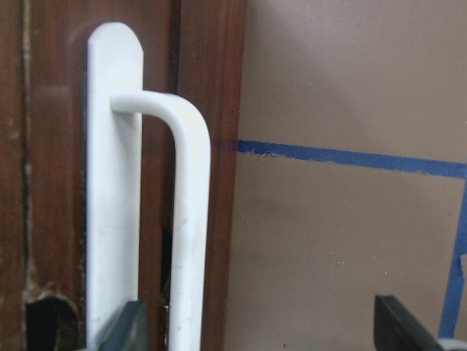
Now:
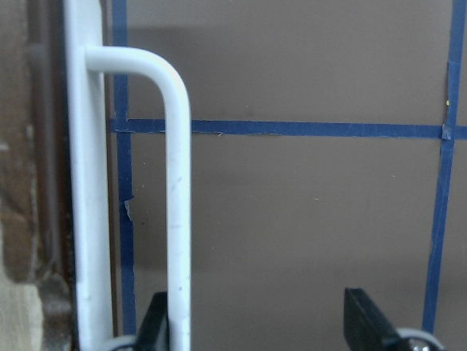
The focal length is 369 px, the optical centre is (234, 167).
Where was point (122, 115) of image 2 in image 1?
out of view
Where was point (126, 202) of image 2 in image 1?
[462, 257]
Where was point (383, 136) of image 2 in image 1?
out of view
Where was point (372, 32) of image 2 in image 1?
out of view
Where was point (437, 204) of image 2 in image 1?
out of view
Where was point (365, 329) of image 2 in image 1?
on the gripper
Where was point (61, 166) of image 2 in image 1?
moved
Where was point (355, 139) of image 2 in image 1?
out of view
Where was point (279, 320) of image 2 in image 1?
out of view
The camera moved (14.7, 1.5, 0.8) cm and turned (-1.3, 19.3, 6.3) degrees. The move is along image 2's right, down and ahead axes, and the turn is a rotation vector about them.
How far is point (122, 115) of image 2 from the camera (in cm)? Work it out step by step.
Same point in image 1: out of view, so can't triangulate
Estimated depth ≈ 26.3 cm
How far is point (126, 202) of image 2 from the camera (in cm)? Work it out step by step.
Same point in image 1: (462, 257)
Lens distortion: small
With the camera's turn undone = (462, 257) rotated by (1.3, -19.3, -6.3) degrees = (321, 221)
Shift in x = 321 - 126 = 195 px
Pixels from centre = 321 - 234 = 87 px
Depth = (focal length * move right - pixels from centre * move ahead) / shift = (369 * 14.7 - 87 * 0.8) / 195 = (5424.3 - 69.6) / 195 = 5354.7 / 195 = 27.5 cm
